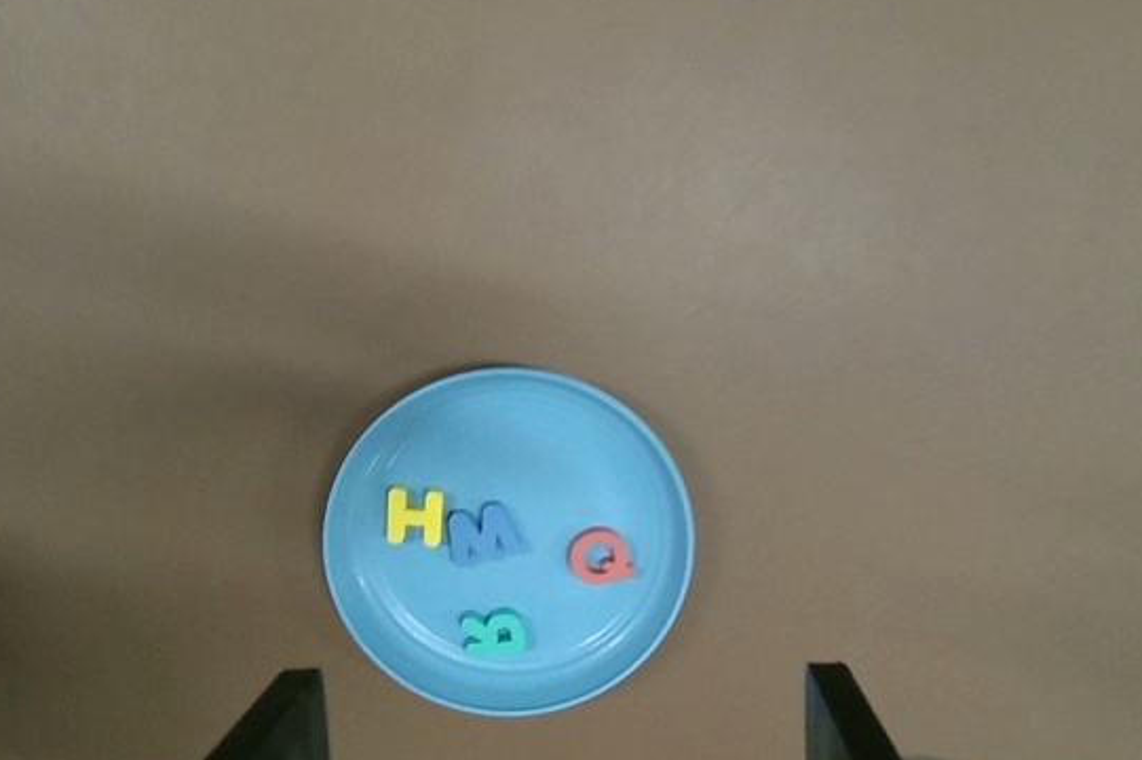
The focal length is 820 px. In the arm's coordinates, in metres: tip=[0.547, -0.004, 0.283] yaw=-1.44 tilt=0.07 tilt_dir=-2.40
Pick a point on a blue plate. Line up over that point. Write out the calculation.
Blue plate: pixel (511, 533)
Going straight down, the gripper lands at: (574, 400)
Offset right in the image ≈ -0.037 m
Offset up in the image ≈ -0.075 m
Image right, in the arm's axes = (cos(yaw), sin(yaw)) = (cos(-1.44), sin(-1.44)) = (0.130, -0.991)
Image up, in the arm's axes = (-sin(yaw), cos(yaw)) = (0.991, 0.130)
Move = offset right × image right + offset up × image up = -0.037 × (0.130, -0.991) + (-0.075) × (0.991, 0.130) = (-0.079, 0.027) m
Goal = tip + move = (0.547, -0.004) + (-0.079, 0.027) = (0.468, 0.023) m
Length of the move = √((-0.079)² + 0.027²) = 0.083 m
Lined up already (within 0.02 m)? 0.083 ≥ 0.02, so no
